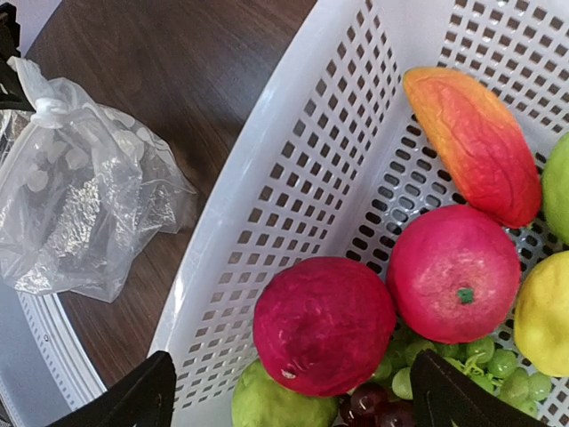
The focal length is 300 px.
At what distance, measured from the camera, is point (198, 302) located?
0.122 m

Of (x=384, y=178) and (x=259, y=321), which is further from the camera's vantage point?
(x=384, y=178)

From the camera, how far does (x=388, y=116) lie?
184 millimetres

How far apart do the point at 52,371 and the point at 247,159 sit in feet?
1.528

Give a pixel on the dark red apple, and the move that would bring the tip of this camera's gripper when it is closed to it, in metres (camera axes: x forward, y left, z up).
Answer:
(324, 325), offset (0.024, -0.013, 0.008)

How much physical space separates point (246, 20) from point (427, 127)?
19.5cm

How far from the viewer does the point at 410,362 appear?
0.471 feet

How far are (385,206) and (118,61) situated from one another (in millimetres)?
334

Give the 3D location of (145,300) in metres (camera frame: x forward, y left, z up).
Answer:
(0.253, 0.135, -0.083)

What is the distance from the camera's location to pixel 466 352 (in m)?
0.141

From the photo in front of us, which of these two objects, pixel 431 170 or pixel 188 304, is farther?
pixel 431 170

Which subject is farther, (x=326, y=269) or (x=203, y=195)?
(x=203, y=195)

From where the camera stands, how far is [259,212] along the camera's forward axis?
0.430ft

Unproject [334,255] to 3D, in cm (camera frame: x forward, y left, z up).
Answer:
(19.9, -3.1, -2.9)

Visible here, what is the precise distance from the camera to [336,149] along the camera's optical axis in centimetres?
15.2

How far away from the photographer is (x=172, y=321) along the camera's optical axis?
120 mm

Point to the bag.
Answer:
(81, 214)

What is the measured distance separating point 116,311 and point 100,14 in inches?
16.29

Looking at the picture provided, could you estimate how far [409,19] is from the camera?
138mm
